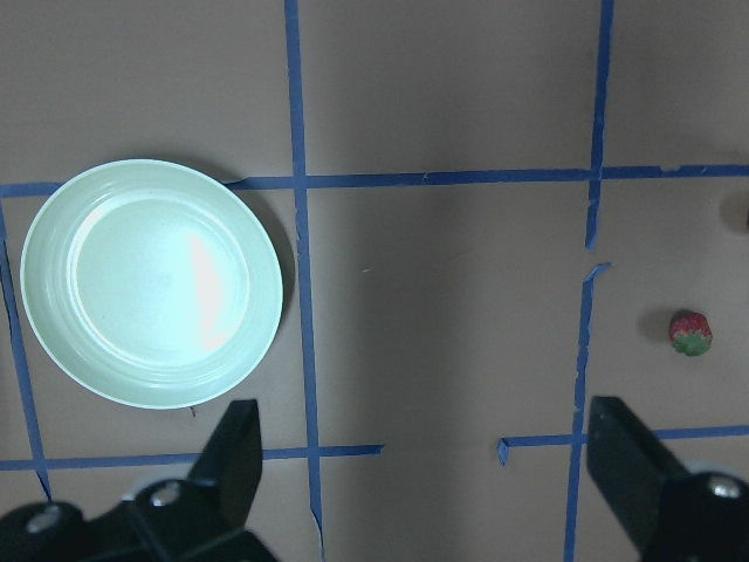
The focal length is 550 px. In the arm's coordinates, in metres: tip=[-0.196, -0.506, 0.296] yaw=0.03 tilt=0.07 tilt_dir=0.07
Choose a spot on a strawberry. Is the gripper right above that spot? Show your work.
Strawberry: pixel (691, 334)
Going straight down, the gripper lands at: (380, 253)
Gap right in the picture ≈ 0.254 m
Gap up in the picture ≈ -0.070 m
Picture right, in the arm's axes = (cos(yaw), sin(yaw)) = (cos(0.03), sin(0.03)) = (1.000, 0.030)
Picture up, in the arm's axes = (-sin(yaw), cos(yaw)) = (-0.030, 1.000)
Move = gap right × picture right + gap up × picture up = 0.254 × (1.000, 0.030) + (-0.070) × (-0.030, 1.000) = (0.256, -0.062) m
Target = tip + move = (-0.196, -0.506) + (0.256, -0.062) = (0.060, -0.568) m
Distance to move = √(0.256² + (-0.062)²) = 0.263 m
Lined up (within 0.02 m)? 0.263 ≥ 0.02, so no
